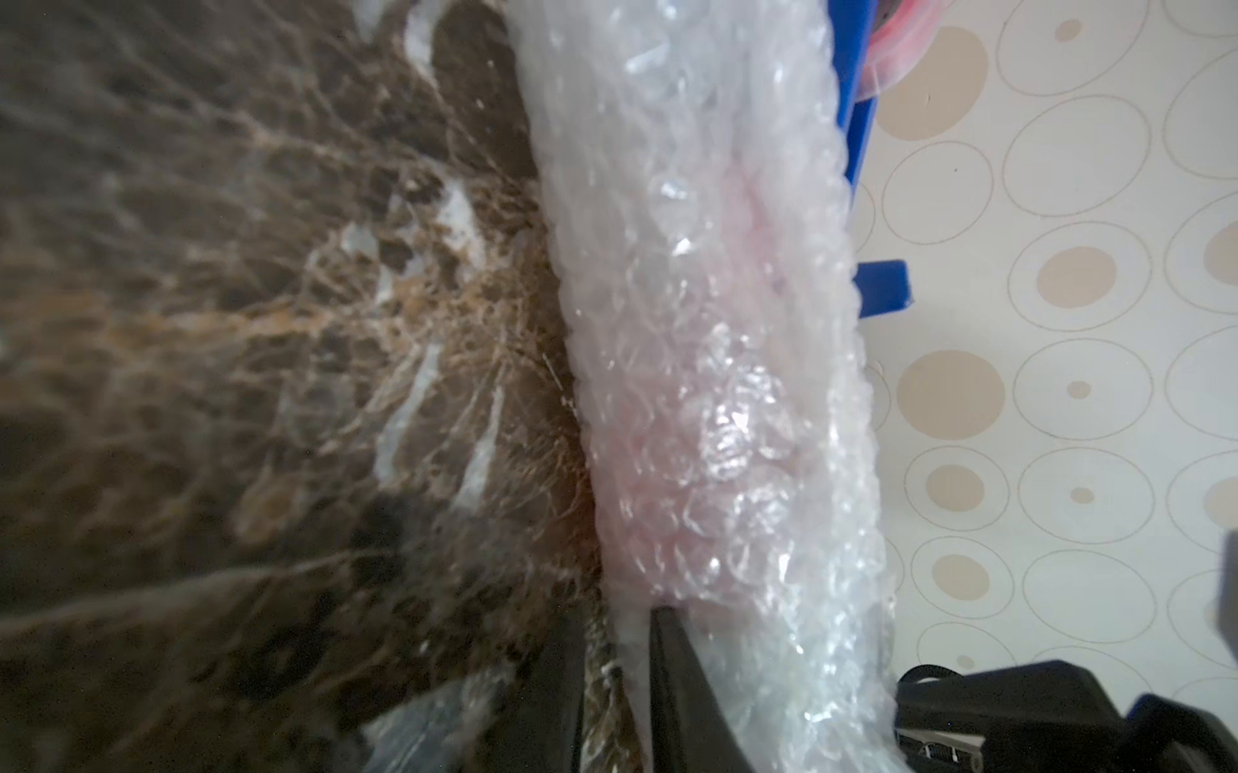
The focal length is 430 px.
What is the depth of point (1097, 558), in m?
0.478
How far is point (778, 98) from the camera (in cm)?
8.5
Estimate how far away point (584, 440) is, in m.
0.096
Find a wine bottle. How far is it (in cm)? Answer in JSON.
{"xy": [669, 482], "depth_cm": 8.8}
